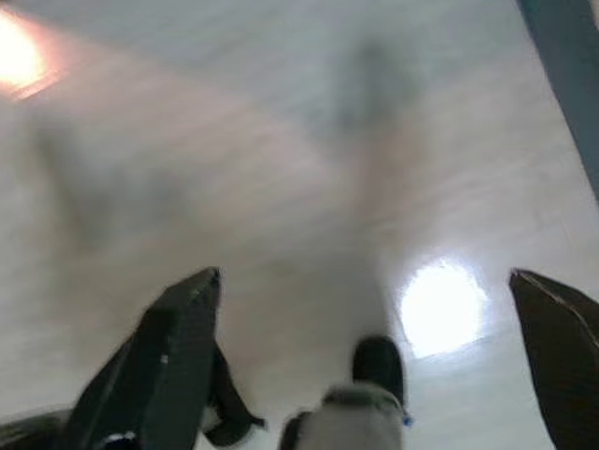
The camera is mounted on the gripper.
closer to camera (the spot at pixel [532, 28] vs the spot at pixel [546, 294]) = spot at pixel [546, 294]
the spot at pixel [371, 48] depth (centimetres) = 64.4
the spot at pixel [195, 33] z distance from camera (centimetres) = 77.3
